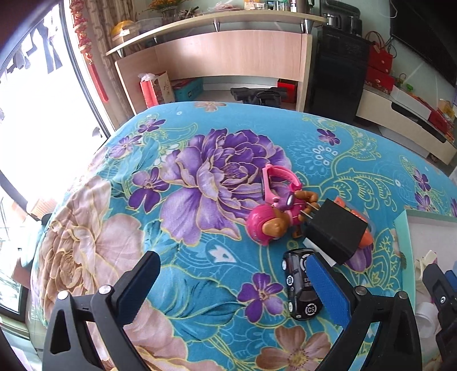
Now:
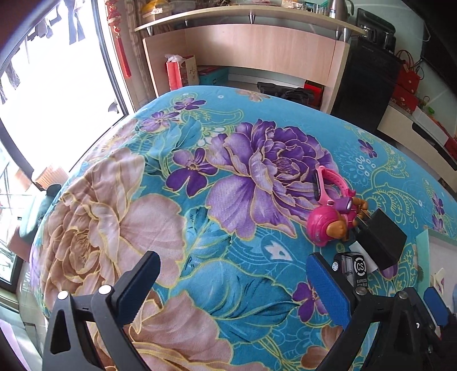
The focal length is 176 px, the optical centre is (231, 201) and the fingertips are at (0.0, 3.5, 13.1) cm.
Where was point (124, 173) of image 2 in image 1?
[96, 198]
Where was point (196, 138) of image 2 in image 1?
[153, 158]
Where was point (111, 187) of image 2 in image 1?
[87, 211]
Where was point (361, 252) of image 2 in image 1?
[314, 247]
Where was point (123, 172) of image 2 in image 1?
[95, 197]
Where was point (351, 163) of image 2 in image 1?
[307, 155]
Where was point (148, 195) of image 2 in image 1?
[115, 215]
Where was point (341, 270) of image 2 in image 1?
[289, 268]
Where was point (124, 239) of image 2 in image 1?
[99, 255]
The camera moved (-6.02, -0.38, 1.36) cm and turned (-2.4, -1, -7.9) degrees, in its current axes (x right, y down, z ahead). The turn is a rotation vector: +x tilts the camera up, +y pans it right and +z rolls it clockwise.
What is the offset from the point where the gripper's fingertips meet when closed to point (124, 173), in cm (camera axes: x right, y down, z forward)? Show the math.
Same point in image 1: (96, 198)
Lens distortion: too large to triangulate
Depth ≈ 21.0 cm
Right of the camera ≈ -14.9 cm
Down from the camera ≈ -3.9 cm
From the fingertips = (right, down, depth) - fingertips = (-14.9, -3.9, 21.0) - (0.0, 3.5, 13.1) = (-14.9, -7.4, 7.9) cm
Between the fingers? no
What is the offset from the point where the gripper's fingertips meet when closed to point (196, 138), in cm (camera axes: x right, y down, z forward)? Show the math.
Same point in image 1: (153, 158)
Lens distortion: too large to triangulate
Depth ≈ 25.3 cm
Right of the camera ≈ -5.4 cm
Down from the camera ≈ -9.6 cm
From the fingertips = (right, down, depth) - fingertips = (-5.4, -9.6, 25.3) - (0.0, 3.5, 13.1) = (-5.4, -13.1, 12.2) cm
Between the fingers? no
